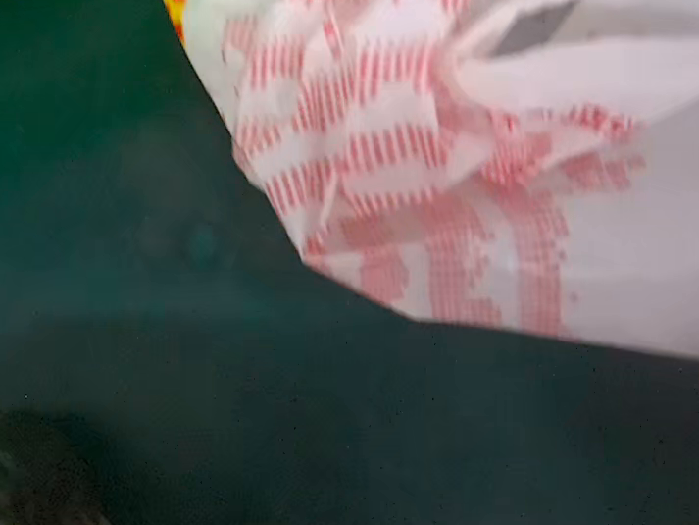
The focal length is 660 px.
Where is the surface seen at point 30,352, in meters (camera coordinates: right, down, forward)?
(-0.140, 0.037, 0.267)

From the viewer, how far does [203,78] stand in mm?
262

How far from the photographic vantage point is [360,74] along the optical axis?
0.742ft

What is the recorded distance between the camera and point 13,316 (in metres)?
0.270

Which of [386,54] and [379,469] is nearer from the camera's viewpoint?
[386,54]

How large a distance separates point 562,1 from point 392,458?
0.162 metres

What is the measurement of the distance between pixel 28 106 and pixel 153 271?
100 millimetres

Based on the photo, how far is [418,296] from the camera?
9.48 inches

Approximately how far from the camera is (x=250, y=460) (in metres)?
0.270

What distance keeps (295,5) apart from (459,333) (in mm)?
137

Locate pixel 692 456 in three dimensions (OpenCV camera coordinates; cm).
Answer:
(12.1, 6.8, 29.1)

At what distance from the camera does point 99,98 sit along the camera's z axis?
29.7cm

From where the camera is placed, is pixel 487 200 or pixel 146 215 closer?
pixel 487 200

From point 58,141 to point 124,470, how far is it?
0.477 ft

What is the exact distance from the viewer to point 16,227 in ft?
0.915

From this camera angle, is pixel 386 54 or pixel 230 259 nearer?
pixel 386 54

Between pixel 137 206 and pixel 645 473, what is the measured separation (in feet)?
0.733

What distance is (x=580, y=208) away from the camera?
0.775 feet

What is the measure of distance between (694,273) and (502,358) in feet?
0.240

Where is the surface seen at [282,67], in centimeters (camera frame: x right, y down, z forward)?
(-2.5, -6.4, 23.6)

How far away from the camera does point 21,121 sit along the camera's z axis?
29.0cm
